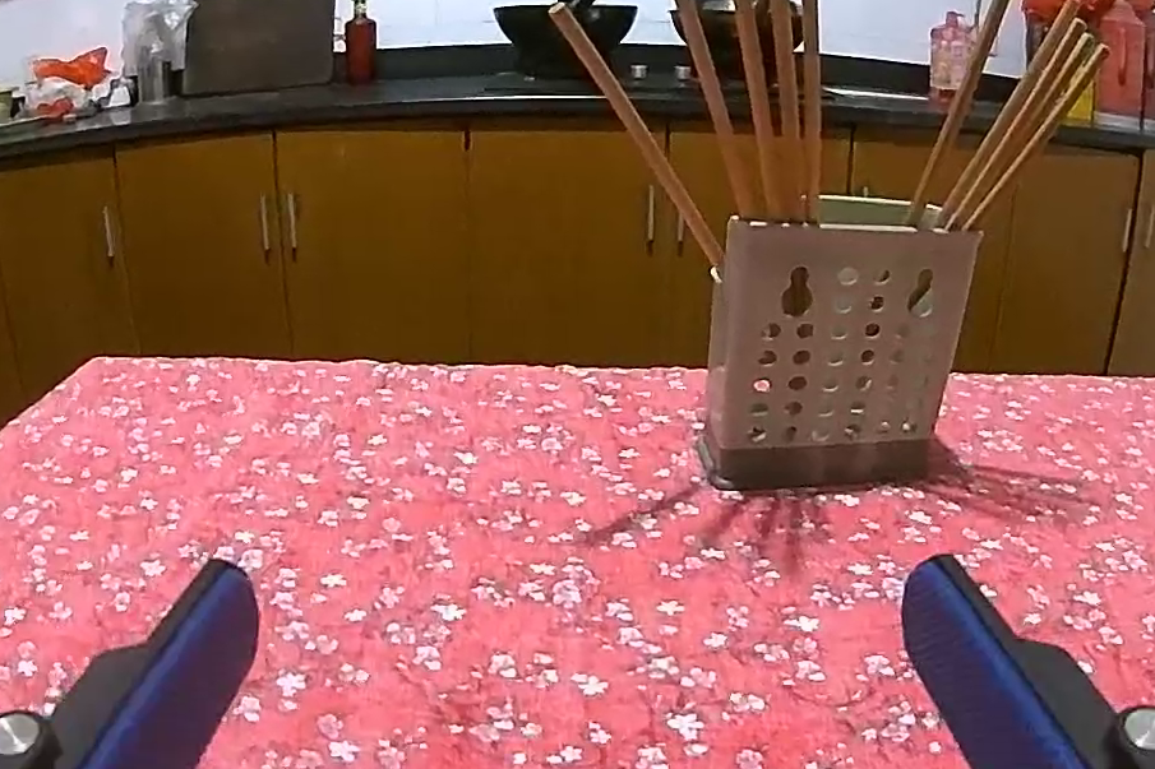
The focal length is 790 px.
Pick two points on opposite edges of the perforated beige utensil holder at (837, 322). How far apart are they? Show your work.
True size ≈ 15.6 cm
Edge pixels: (825, 485), (853, 200)
Apparent size = √((853 − 825)² + (485 − 200)²) = 286 px
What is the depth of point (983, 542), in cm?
35.2
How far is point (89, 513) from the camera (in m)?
0.352
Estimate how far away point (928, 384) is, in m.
0.395
